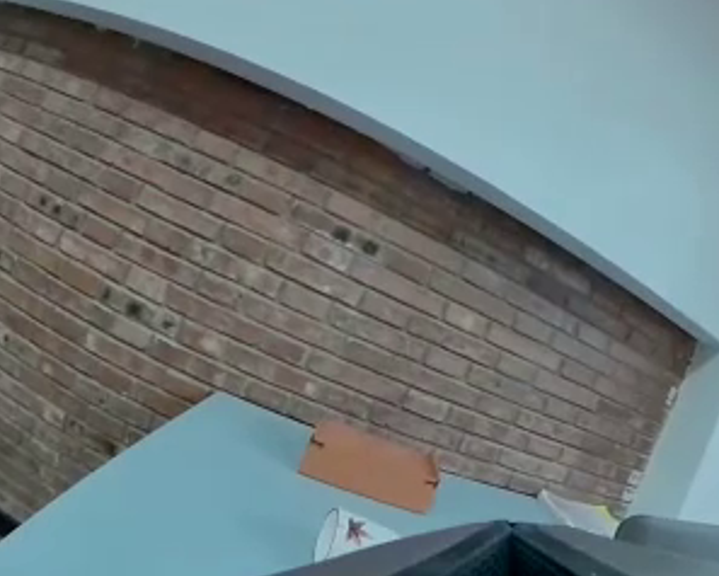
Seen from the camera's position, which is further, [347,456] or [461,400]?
[461,400]

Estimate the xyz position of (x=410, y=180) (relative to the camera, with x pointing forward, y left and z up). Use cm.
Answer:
(88.4, -11.2, 26.0)

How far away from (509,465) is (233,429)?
0.67m

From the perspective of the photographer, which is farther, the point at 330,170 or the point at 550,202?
the point at 330,170

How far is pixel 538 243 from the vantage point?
34.11 inches

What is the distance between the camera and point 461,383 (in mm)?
847

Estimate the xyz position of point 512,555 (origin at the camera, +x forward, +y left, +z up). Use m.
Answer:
(0.084, -0.040, -0.080)

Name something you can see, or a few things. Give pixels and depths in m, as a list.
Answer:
- orange box [369,461]: 0.594 m

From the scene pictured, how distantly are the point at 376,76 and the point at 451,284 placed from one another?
49.4 centimetres

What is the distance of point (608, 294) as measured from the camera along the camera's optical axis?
85.0 centimetres

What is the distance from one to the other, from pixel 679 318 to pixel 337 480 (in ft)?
3.16

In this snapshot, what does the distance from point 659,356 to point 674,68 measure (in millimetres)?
910

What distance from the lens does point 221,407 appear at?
0.77m

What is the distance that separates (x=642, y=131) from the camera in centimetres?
74.3

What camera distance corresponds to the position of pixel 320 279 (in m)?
0.87

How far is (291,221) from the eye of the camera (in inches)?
34.82

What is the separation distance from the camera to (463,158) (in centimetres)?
74.9

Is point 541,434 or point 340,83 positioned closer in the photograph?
point 340,83
